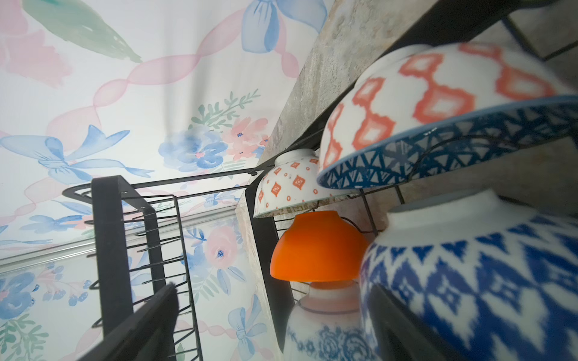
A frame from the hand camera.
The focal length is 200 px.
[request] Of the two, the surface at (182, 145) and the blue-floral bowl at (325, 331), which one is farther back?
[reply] the surface at (182, 145)
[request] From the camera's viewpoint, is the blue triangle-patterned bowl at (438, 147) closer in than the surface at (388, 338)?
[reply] no
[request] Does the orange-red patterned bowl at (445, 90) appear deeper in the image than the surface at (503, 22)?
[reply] no
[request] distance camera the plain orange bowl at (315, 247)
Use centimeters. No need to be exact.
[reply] 18 centimeters
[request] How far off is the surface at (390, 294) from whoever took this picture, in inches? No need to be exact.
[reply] 3 inches
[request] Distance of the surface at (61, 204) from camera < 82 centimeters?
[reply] yes
